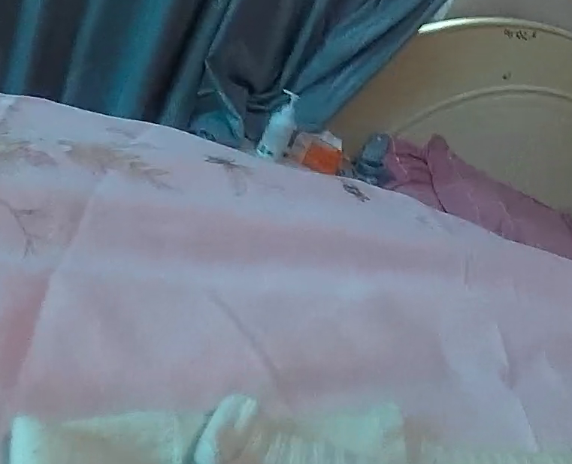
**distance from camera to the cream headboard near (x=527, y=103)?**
1.68 m

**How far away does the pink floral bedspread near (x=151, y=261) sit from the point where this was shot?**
0.22 m

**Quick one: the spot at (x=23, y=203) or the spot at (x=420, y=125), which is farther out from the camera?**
the spot at (x=420, y=125)

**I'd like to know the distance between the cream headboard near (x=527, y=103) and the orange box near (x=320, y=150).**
0.76 m

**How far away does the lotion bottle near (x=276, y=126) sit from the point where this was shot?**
1.38 m

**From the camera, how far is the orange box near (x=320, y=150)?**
1.45 m

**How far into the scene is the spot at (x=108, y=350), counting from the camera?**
0.18 m

